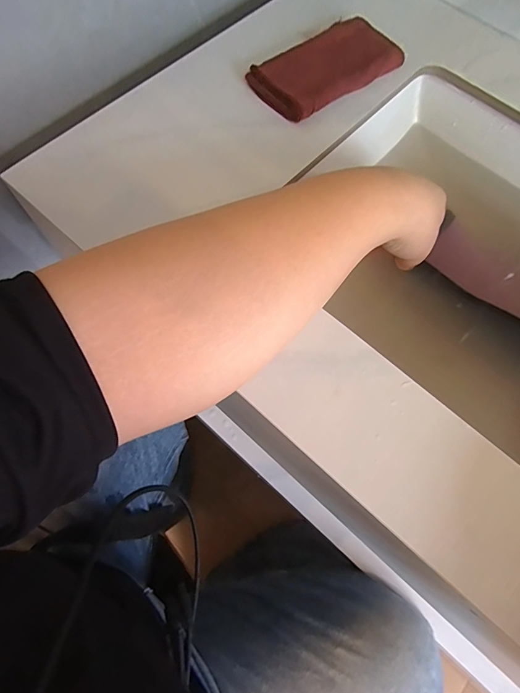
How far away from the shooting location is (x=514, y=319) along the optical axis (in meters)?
0.393

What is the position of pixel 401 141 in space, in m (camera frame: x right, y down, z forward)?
(0.161, -0.234, 0.453)

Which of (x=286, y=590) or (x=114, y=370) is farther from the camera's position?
(x=286, y=590)

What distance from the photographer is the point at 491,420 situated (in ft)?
1.309

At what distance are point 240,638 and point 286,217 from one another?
46.7cm

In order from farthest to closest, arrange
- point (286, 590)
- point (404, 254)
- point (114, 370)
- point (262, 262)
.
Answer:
point (286, 590) > point (404, 254) > point (262, 262) > point (114, 370)

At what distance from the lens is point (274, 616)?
491 millimetres

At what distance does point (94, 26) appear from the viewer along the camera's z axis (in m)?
0.360

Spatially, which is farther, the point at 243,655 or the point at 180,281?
the point at 243,655

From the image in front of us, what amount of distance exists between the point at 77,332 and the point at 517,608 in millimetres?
299

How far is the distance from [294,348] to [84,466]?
0.149 meters

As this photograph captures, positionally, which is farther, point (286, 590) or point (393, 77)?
point (286, 590)

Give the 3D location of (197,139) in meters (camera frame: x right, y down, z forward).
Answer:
(-0.056, -0.186, 0.357)

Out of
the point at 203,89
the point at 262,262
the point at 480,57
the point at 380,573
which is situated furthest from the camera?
the point at 380,573

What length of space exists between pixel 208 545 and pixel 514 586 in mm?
859

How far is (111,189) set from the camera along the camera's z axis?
0.338 m

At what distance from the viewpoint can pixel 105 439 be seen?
225mm

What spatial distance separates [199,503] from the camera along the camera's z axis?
0.995 metres

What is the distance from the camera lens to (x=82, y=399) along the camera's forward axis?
202mm

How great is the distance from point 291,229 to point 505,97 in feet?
1.068

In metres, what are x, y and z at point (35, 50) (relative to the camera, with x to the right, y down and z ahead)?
(-0.193, -0.254, 0.341)

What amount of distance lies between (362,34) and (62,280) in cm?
38.6

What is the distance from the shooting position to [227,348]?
8.97 inches
